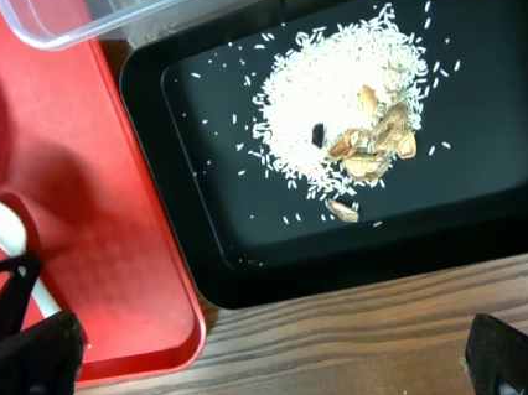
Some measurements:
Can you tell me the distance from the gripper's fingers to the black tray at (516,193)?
9.5 inches
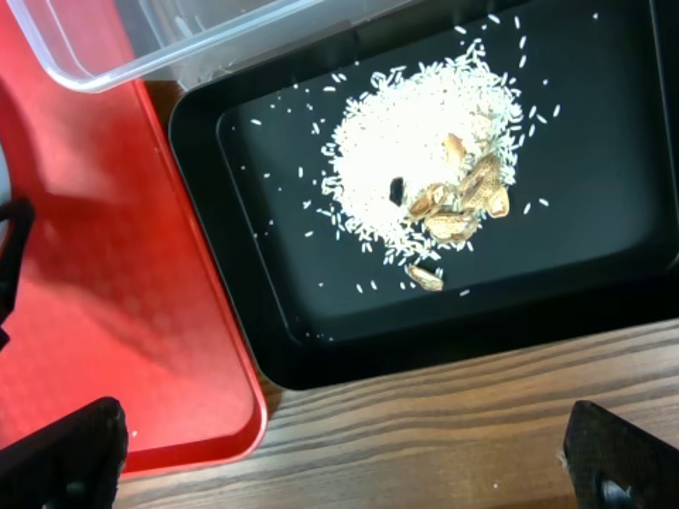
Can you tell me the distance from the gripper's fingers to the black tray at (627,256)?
9.5 inches
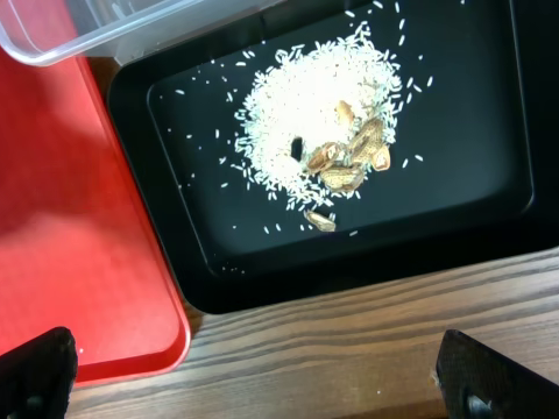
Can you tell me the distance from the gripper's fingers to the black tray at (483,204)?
9.4 inches
